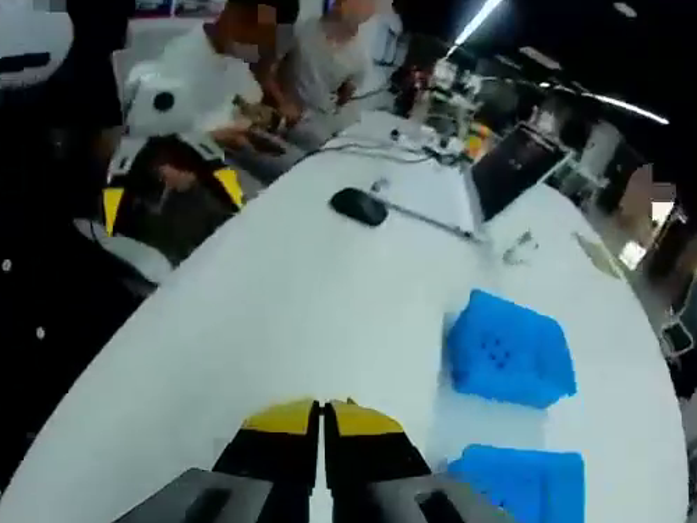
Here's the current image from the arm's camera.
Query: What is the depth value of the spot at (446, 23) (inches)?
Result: 152.0 in
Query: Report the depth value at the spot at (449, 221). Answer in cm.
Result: 55.8 cm
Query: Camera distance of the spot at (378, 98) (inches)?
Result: 186.1 in
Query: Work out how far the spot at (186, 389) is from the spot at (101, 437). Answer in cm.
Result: 9.9 cm
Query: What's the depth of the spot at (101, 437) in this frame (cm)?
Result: 14.9 cm
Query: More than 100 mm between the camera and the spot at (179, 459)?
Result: yes
